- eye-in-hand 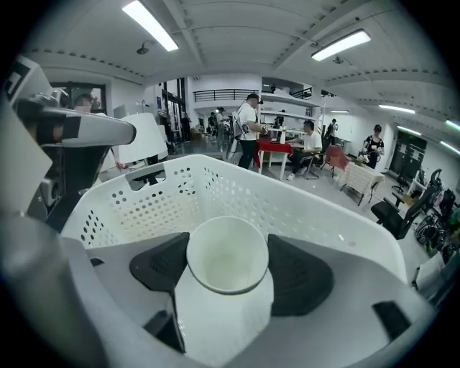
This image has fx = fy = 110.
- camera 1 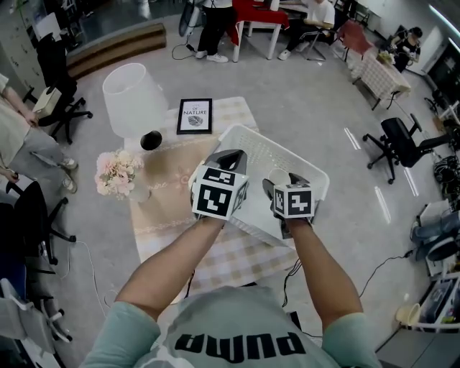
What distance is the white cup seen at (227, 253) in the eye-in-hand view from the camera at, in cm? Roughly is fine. 9 centimeters
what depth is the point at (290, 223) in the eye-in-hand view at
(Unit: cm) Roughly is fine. 12 centimeters
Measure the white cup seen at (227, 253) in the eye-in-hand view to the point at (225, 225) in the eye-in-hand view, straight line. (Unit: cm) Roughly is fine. 3 centimeters
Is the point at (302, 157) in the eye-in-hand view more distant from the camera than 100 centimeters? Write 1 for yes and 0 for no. 1
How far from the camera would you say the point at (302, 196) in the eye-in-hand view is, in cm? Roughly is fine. 10 centimeters
